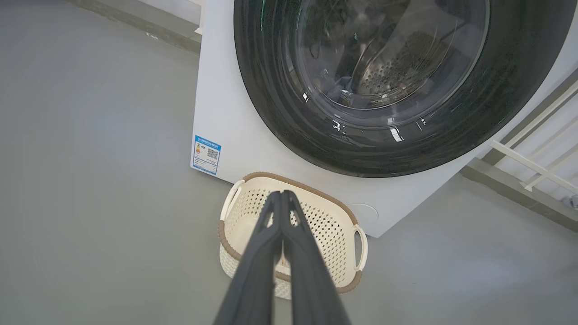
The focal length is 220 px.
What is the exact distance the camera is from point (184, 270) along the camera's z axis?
1.366ft

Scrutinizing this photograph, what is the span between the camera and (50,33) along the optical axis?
0.83 m

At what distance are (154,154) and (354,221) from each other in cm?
53.6

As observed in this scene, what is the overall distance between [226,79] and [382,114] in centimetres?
30.0

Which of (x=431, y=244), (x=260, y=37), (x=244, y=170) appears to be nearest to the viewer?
(x=260, y=37)

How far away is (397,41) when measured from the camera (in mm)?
349

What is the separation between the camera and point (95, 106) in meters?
0.64

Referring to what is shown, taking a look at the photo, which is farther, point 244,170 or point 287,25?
point 244,170

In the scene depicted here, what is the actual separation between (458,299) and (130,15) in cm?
163.1

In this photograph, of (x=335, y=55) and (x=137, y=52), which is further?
(x=137, y=52)

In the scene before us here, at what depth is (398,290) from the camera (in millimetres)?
545

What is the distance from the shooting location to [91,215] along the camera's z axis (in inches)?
16.76

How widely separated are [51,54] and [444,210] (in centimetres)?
161.1

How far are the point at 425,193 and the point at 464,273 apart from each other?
0.41 m

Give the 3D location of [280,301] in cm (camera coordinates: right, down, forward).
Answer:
(-1.2, 27.5, 41.9)

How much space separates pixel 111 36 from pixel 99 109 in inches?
22.95

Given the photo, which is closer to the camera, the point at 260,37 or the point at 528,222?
the point at 260,37

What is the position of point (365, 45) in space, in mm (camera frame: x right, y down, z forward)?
(132, -188, 363)

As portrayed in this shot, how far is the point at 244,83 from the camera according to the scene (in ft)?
1.27

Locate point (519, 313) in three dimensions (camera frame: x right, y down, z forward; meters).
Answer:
(0.725, 0.481, 0.627)

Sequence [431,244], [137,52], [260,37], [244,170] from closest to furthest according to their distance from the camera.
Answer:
[260,37] → [244,170] → [431,244] → [137,52]

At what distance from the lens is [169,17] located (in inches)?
42.59

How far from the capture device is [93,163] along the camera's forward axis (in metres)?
0.51
